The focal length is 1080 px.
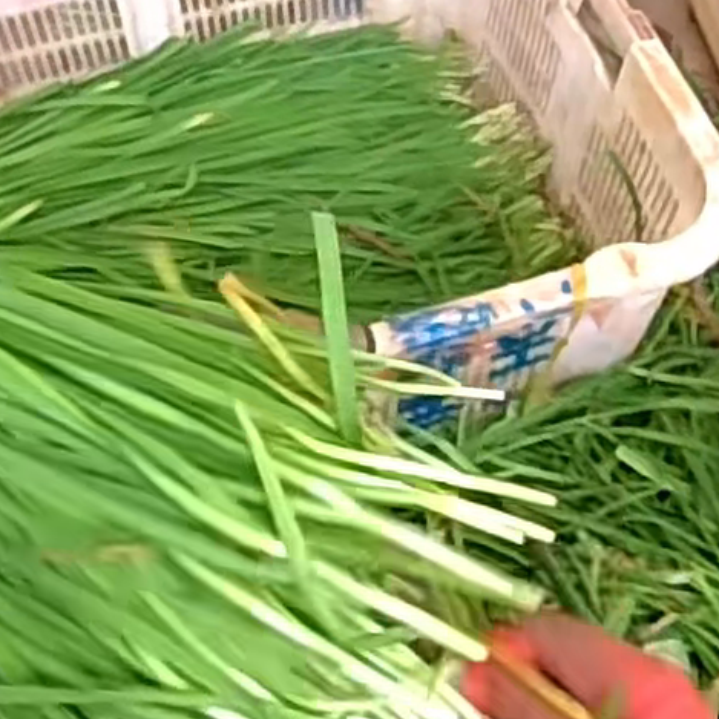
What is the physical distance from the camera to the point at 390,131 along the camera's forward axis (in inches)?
37.79

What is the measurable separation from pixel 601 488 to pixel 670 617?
10.1 centimetres

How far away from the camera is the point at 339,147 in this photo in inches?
37.45

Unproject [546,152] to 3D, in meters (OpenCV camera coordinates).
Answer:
(0.168, -0.186, 0.948)

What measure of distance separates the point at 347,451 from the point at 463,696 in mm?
96

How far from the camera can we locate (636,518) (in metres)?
0.71

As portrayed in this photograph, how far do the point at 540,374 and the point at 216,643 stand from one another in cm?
43.8

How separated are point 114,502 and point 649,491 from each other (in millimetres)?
457

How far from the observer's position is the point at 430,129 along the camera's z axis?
957 mm

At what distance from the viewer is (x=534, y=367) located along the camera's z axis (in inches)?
30.41

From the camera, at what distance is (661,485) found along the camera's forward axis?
29.00 inches

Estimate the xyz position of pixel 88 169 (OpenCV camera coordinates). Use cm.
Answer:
(-22.7, -16.0, 89.5)

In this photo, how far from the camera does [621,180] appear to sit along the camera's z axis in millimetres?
823

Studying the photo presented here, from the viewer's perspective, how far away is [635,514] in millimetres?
713

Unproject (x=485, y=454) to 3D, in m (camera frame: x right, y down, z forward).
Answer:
(0.089, 0.063, 0.783)

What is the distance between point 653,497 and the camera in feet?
2.43
